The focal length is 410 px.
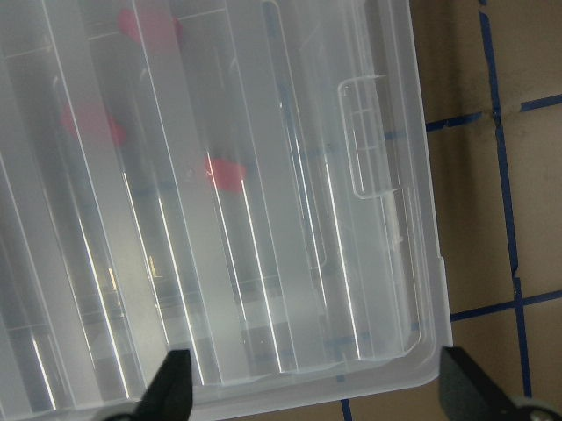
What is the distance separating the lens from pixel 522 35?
45.2 cm

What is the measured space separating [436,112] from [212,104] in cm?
27.0

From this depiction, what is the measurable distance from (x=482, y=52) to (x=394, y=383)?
36.7cm

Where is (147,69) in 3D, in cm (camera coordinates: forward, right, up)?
(32.5, -11.1, 11.1)

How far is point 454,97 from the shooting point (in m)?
0.46

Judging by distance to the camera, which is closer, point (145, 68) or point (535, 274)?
point (145, 68)

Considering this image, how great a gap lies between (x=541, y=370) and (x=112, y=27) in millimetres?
623

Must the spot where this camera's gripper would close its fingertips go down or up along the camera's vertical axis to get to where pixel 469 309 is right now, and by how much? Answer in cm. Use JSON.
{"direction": "down", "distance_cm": 6.7}

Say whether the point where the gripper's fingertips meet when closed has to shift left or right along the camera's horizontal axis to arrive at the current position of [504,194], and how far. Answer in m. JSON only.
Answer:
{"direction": "right", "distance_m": 0.249}

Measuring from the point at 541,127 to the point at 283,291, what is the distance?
1.193ft

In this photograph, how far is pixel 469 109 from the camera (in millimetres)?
465

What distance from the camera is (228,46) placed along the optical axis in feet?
1.06

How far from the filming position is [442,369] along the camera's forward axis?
0.474ft

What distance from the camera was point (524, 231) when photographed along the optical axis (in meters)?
0.49

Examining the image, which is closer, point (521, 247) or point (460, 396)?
point (460, 396)

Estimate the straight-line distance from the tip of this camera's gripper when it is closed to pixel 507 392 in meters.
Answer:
0.50

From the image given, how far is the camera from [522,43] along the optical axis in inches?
17.87

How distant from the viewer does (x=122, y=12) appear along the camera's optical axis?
31.8 centimetres

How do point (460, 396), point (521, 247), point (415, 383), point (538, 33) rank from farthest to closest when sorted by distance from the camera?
1. point (521, 247)
2. point (538, 33)
3. point (415, 383)
4. point (460, 396)

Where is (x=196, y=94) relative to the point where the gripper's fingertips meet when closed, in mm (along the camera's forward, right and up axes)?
(169, -84, 152)

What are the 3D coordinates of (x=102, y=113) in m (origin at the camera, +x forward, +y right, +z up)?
(0.327, -0.149, 0.076)

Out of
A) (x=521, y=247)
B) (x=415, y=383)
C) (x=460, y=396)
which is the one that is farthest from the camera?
(x=521, y=247)

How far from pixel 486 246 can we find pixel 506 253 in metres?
0.03

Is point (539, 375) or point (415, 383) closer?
point (415, 383)

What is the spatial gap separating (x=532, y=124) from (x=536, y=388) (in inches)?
13.43

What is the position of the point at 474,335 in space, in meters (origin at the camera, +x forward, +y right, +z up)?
(0.514, 0.239, -0.162)

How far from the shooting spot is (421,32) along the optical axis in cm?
44.9
